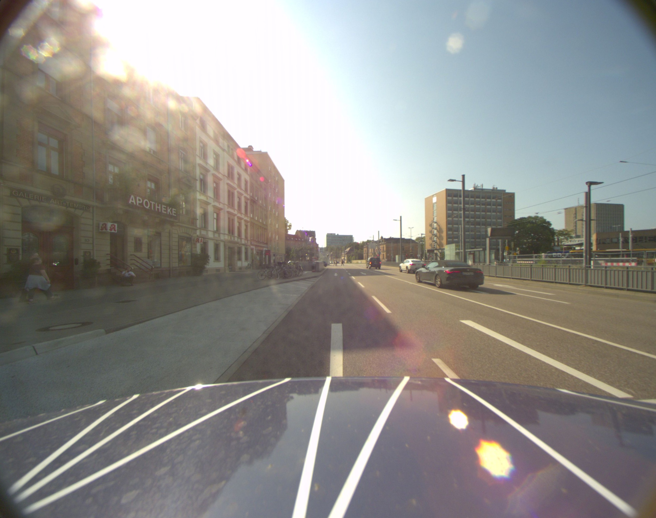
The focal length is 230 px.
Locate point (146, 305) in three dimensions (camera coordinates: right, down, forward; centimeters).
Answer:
(-644, 156, 811)

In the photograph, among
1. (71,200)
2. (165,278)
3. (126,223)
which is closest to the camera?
(71,200)

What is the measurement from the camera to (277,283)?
14705 mm

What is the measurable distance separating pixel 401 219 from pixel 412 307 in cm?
3507

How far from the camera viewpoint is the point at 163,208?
1643 cm

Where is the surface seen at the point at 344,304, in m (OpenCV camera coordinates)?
(0.58, 1.59, 8.54)

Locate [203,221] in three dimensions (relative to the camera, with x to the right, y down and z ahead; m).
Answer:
(-13.12, -4.19, 23.93)

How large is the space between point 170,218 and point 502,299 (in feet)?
67.9

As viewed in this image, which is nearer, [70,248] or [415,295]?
[415,295]

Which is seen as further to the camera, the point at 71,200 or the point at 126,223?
the point at 126,223

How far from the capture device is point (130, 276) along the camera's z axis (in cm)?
1298

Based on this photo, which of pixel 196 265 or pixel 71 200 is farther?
pixel 196 265

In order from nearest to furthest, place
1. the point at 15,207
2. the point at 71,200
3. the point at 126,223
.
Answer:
the point at 15,207 → the point at 71,200 → the point at 126,223

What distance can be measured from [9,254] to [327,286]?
13.8 metres

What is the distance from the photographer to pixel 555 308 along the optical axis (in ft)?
23.8

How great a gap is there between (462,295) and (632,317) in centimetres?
443

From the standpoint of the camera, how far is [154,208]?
50.5ft

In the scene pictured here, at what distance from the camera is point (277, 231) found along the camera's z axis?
51.4m

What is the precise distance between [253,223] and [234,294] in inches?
1142

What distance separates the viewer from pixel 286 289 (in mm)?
12408

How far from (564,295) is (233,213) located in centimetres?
3022

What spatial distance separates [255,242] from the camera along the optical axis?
1510 inches

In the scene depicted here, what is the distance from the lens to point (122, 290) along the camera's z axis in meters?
12.1
